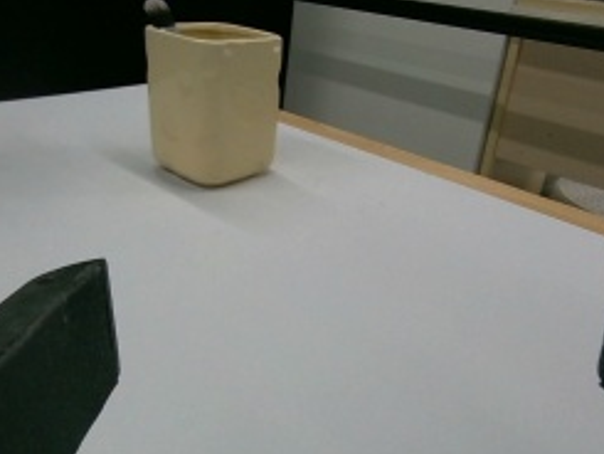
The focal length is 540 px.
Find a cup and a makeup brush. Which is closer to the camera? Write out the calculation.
Cup: pixel (213, 60), depth ≈ 36.4 cm
Makeup brush: pixel (159, 13), depth ≈ 40.4 cm
Depths: 36.4 < 40.4
Answer: cup
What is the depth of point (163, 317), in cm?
27.0
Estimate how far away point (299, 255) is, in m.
0.339
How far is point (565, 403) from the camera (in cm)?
24.2
